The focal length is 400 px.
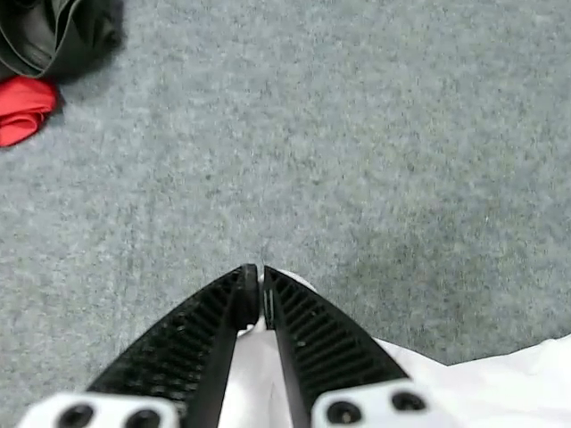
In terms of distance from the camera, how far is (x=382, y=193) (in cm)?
29.6

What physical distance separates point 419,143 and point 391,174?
36 millimetres

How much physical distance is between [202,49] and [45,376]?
269 millimetres

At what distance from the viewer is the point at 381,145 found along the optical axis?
31.2 centimetres

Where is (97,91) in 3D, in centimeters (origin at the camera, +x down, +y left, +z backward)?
(-9.5, 14.4, -33.1)

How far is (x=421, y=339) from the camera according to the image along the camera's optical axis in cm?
25.7

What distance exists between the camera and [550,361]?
0.25m

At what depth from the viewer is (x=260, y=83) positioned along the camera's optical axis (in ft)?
1.10

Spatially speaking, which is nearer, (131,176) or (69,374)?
(69,374)

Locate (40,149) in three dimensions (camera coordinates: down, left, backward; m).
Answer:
(-0.046, 0.182, -0.316)

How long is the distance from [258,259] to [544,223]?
0.20m

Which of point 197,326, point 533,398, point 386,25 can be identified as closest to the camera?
point 197,326

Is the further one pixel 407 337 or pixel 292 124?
pixel 292 124

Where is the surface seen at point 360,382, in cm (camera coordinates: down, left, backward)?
(3.5, -1.7, -8.2)

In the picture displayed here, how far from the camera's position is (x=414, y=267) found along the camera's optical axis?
0.902ft

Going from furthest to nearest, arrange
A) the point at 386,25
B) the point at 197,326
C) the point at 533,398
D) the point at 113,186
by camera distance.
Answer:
the point at 386,25, the point at 113,186, the point at 533,398, the point at 197,326

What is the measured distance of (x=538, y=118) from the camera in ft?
1.03

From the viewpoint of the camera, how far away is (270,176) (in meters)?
0.30

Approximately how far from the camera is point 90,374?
0.26 metres

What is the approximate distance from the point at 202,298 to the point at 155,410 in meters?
0.04

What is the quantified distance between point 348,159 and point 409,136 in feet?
0.17

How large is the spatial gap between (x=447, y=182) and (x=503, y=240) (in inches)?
2.14

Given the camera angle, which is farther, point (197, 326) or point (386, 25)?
point (386, 25)
